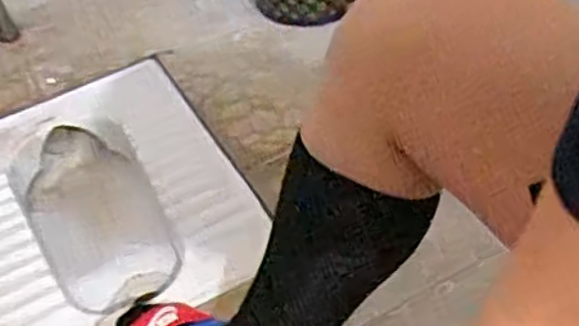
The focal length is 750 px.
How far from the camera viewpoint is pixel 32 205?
1.11m

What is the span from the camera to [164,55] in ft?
3.81

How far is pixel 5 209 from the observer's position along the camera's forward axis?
3.261 ft

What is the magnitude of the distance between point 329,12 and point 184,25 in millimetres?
309

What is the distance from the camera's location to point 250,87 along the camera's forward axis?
1077 millimetres

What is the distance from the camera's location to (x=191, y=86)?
1114 millimetres

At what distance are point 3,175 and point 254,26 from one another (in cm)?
41.8

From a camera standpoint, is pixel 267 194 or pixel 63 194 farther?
pixel 63 194

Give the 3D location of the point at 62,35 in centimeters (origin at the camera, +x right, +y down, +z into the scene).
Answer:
(-36.4, -20.4, 124.1)

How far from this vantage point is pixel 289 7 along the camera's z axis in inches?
44.08

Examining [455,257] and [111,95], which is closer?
[455,257]

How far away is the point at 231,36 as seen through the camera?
115.0 centimetres

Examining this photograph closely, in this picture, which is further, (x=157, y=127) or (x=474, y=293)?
(x=157, y=127)

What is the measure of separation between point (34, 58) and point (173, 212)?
0.43 meters

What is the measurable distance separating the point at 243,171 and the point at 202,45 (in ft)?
0.90

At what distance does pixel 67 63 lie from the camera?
4.057 ft

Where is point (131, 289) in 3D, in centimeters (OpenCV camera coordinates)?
(-21.0, 16.8, 100.1)

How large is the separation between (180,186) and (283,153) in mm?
140

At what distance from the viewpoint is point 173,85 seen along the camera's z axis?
1121 millimetres

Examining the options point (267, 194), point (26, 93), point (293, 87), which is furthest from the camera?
point (26, 93)

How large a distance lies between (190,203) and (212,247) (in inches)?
3.09

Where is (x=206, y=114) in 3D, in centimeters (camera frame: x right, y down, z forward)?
(-11.7, -6.7, 107.4)

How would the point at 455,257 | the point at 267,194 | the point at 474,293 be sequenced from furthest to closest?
the point at 267,194 > the point at 455,257 > the point at 474,293
